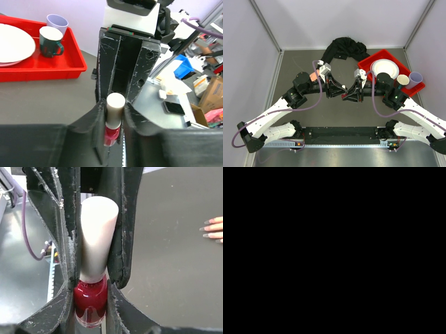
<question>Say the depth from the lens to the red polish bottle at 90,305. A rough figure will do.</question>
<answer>around 11cm</answer>
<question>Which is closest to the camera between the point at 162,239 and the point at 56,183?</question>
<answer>the point at 56,183</answer>
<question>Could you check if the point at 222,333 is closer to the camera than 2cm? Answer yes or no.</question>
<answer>no</answer>
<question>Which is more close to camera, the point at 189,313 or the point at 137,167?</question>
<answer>the point at 137,167</answer>
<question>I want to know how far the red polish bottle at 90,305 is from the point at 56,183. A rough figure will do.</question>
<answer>around 6cm</answer>
